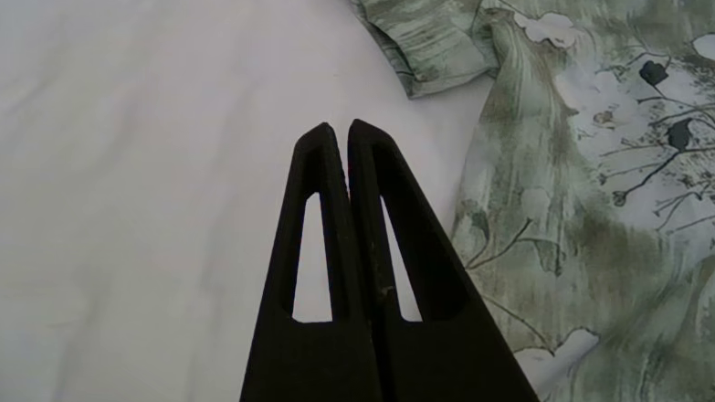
How far is it from pixel (84, 338) over to pixel (692, 377), in inches?
Answer: 11
Depth reading at pixel (536, 237), in inches?
Answer: 12
How far into the scene is pixel (536, 332), counting from the camera, in inches?
Answer: 11
How far is pixel (120, 334) away from pixel (536, 237), in inches?
Answer: 9
How far is pixel (345, 85) to pixel (536, 332), in inches?
Answer: 7
Pixel (345, 85) or pixel (84, 338), which one's closer?
Answer: pixel (84, 338)
For this image, determine the depth of pixel (120, 334). Measure in inches.
Answer: 11
